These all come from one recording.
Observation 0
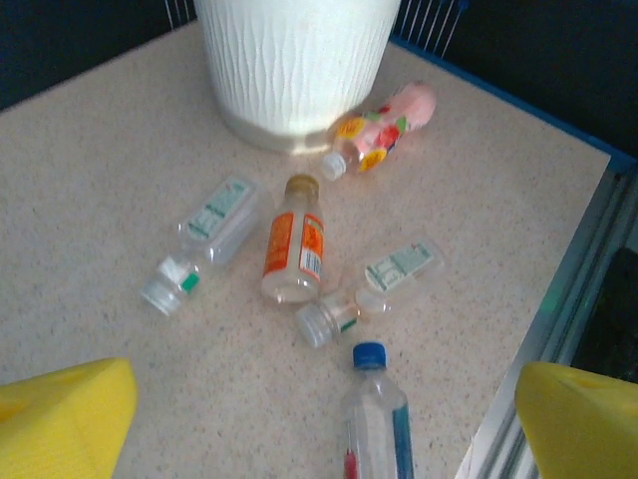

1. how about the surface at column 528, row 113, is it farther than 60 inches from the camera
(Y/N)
N
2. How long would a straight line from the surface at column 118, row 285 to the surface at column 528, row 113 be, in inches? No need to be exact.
26 inches
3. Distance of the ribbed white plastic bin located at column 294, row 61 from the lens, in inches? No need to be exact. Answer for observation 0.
16 inches
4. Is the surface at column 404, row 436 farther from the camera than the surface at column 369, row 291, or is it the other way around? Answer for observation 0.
the surface at column 369, row 291
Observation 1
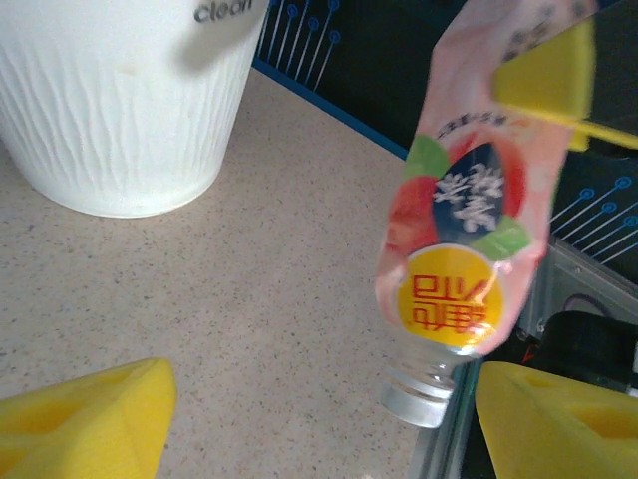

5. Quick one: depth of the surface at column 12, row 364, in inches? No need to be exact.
12 inches
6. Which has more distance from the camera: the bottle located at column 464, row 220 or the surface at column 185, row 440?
the surface at column 185, row 440
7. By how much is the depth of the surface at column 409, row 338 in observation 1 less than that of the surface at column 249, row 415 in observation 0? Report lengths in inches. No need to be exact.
8 inches
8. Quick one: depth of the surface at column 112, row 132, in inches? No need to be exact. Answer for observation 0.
21 inches
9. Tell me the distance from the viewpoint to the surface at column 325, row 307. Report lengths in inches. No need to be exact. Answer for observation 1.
16 inches
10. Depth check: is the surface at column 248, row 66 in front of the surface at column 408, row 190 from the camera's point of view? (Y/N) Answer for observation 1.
N
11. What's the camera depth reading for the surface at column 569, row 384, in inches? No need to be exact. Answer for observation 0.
3 inches
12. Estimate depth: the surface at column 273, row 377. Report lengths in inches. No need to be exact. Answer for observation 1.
14 inches
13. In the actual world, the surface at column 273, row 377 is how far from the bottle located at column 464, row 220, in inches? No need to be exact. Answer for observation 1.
10 inches
